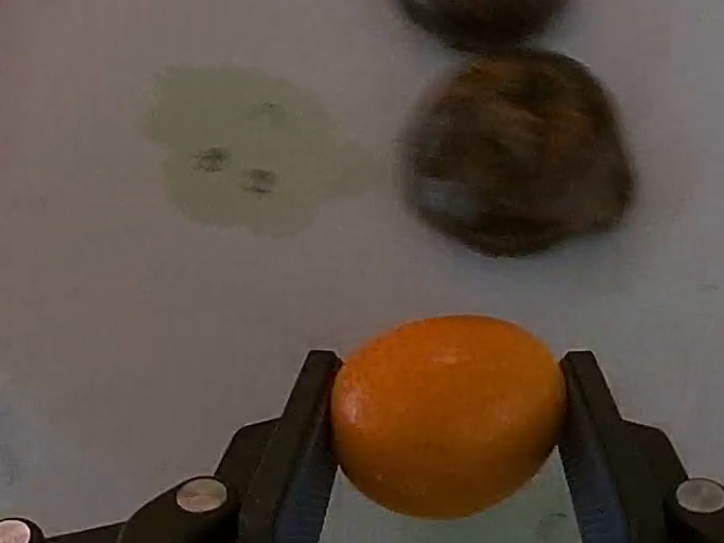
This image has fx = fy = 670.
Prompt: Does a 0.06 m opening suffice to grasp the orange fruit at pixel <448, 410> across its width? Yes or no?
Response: yes

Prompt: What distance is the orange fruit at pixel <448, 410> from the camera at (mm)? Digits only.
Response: 94

